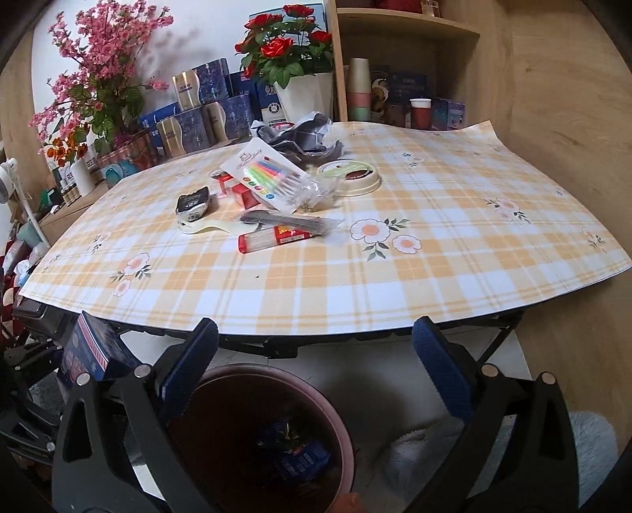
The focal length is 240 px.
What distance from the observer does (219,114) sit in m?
0.74

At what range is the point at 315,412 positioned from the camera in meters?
0.27

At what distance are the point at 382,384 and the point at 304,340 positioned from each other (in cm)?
52.5

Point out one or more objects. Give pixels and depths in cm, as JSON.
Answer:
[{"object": "checked tablecloth", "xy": [355, 283], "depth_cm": 18.2}, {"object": "red-capped tube", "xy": [276, 239], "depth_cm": 22.5}, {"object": "red box", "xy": [244, 195], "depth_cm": 27.9}, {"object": "black wrapper", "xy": [194, 204], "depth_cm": 28.3}, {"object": "round lid", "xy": [350, 177], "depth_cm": 29.0}, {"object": "candle pack", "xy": [268, 177], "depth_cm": 27.1}]

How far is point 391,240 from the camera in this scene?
0.712 feet

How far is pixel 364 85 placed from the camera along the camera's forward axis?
53.9 centimetres

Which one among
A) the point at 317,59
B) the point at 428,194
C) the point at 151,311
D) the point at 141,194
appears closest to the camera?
the point at 151,311

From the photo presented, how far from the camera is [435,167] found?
0.35 meters

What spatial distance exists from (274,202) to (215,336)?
0.623ft

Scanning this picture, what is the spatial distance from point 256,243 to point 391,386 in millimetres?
545

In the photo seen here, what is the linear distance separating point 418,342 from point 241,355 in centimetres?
67.3

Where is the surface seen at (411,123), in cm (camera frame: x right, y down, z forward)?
(28.7, -39.0, 61.8)

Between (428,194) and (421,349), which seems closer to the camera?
(421,349)

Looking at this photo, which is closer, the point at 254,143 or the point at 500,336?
the point at 254,143

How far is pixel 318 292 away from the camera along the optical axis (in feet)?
0.59

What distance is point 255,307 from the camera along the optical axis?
0.571ft

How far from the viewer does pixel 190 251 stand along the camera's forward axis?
9.36 inches

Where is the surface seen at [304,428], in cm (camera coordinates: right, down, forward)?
(-2.1, 30.9, 34.7)
